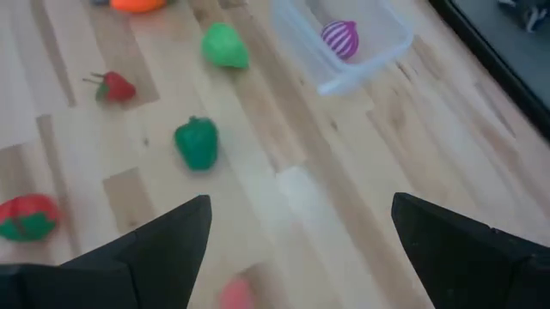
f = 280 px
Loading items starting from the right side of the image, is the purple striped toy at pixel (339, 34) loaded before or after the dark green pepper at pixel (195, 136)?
before
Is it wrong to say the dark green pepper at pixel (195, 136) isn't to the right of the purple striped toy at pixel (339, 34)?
no
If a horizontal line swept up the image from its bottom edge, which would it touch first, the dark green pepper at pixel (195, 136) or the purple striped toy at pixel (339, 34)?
the dark green pepper
